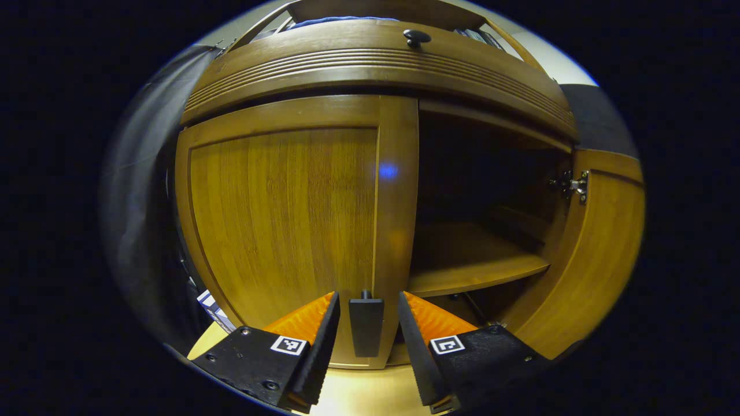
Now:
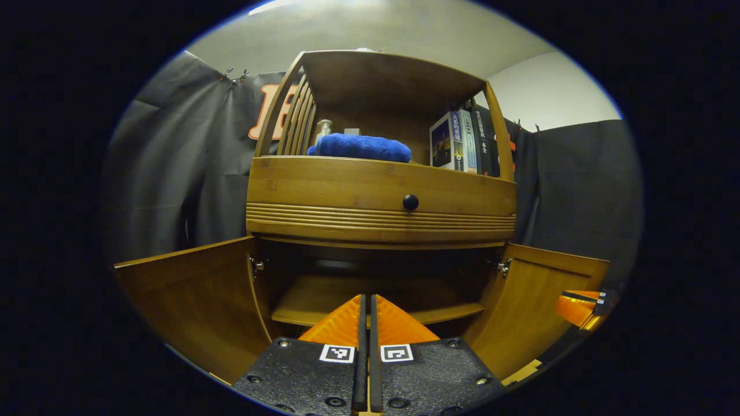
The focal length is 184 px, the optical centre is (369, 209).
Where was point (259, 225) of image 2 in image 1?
[192, 111]
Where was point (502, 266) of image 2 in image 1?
[576, 184]
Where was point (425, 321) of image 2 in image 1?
[469, 285]
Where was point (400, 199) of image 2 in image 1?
[399, 36]
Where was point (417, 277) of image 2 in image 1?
[444, 224]
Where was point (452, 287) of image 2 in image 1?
[495, 236]
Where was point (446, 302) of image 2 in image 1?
[494, 254]
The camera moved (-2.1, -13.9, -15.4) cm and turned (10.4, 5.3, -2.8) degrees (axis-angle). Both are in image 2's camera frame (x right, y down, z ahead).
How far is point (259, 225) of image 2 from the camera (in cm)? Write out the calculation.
Match in image 1: (192, 111)
Lens distortion: too large to triangulate
Depth by eye ≈ 26.1 cm
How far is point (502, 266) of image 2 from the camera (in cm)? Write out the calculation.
Match in image 1: (576, 184)
Lens distortion: too large to triangulate
Depth by eye ≈ 31.5 cm
